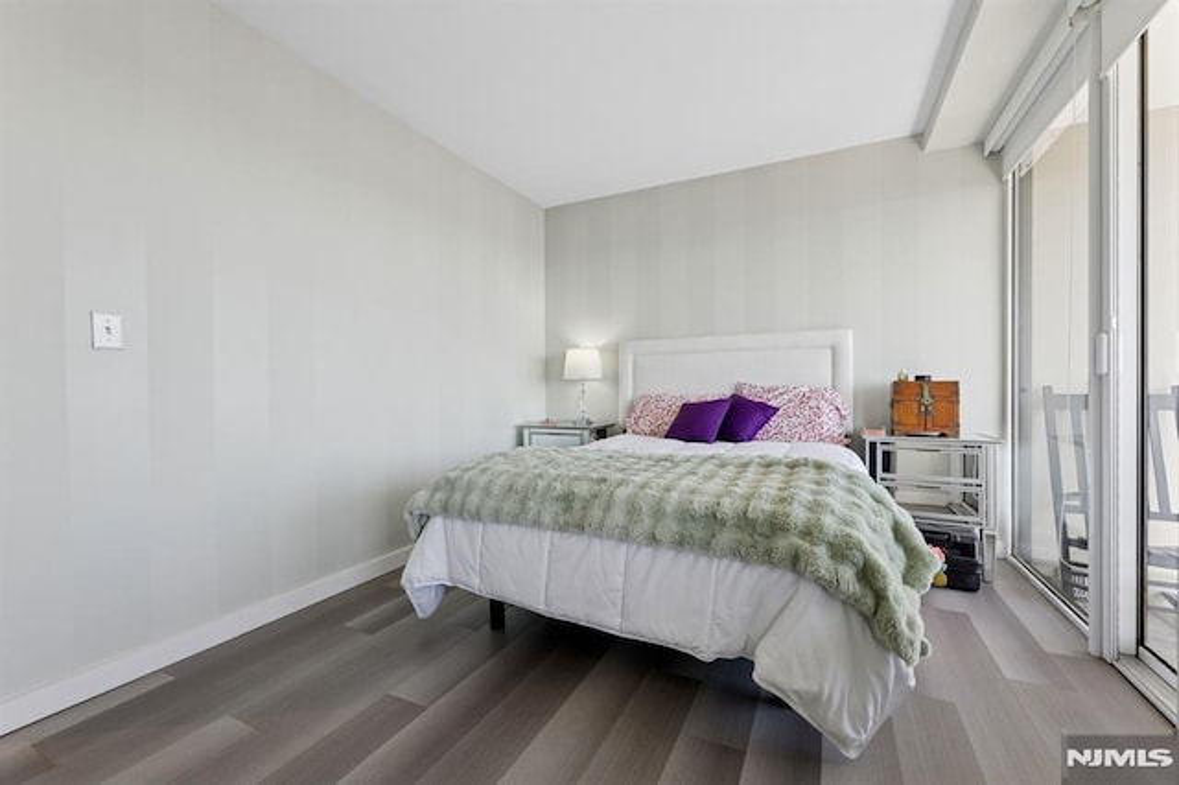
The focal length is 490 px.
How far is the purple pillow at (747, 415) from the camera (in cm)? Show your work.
Endpoints: (744, 396), (729, 442)
Actual size ~ 29.8 cm
Size in pixels = sqrt((744 - 729)**2 + (442 - 396)**2) = 48 px
Depth = focal length * actual size / size in pixels = 490 * 29.8 / 48 = 304.2 cm
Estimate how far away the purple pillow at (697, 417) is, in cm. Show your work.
Endpoints: (664, 436), (730, 398)
Actual size ~ 46.5 cm
Size in pixels = sqrt((730 - 664)**2 + (436 - 398)**2) = 76 px
Depth = focal length * actual size / size in pixels = 490 * 46.5 / 76 = 299.8 cm
